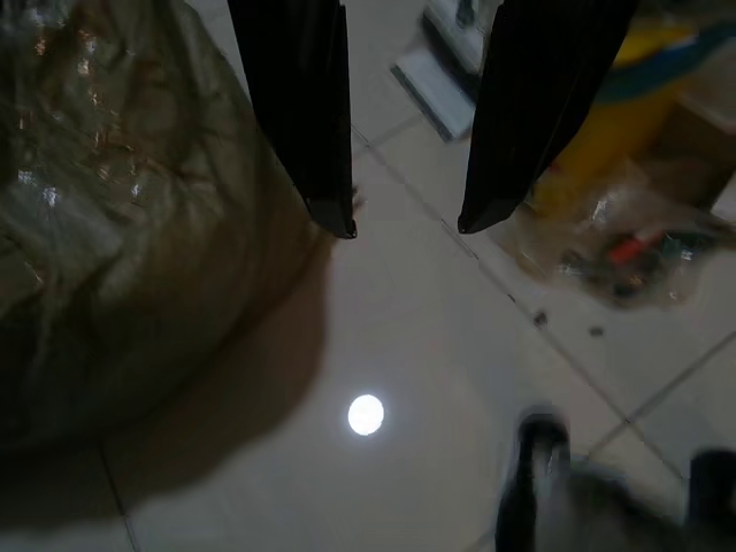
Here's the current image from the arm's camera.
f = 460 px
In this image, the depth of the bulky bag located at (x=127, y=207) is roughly 36 cm.
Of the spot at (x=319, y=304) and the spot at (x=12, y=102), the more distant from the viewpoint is the spot at (x=319, y=304).
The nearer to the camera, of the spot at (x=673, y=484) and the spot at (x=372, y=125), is the spot at (x=673, y=484).
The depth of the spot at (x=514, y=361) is 62 cm.
